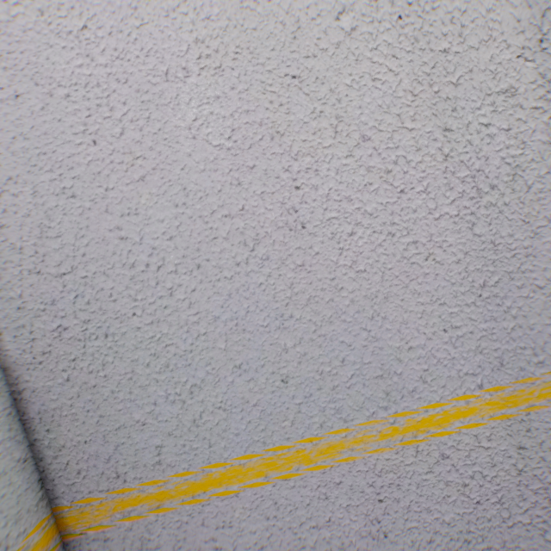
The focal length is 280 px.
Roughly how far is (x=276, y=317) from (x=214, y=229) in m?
0.32

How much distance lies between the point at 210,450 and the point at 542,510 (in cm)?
108

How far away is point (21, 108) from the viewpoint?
0.80 meters

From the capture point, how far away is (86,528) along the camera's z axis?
0.87 metres

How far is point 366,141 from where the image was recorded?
814 millimetres

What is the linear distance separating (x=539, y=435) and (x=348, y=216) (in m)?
0.92

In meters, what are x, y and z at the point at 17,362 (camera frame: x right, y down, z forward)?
(-0.78, 0.27, 0.84)

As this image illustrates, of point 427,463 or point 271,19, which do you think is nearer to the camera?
point 271,19

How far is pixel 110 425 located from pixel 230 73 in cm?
112

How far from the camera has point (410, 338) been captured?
0.85m

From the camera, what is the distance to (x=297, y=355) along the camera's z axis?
33.3 inches

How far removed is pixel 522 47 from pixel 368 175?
1.89ft

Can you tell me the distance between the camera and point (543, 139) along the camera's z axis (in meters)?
0.82

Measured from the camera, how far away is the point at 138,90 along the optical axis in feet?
2.62

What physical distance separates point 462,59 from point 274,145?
60 cm

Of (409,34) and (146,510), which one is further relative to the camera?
(146,510)

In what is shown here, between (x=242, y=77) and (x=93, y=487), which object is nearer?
(x=242, y=77)

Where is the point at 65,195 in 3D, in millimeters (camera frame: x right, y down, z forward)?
(-620, -237, 811)

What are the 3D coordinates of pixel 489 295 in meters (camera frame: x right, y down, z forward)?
(0.66, 0.06, 0.84)

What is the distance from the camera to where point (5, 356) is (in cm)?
84

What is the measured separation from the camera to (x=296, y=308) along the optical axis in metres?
0.84
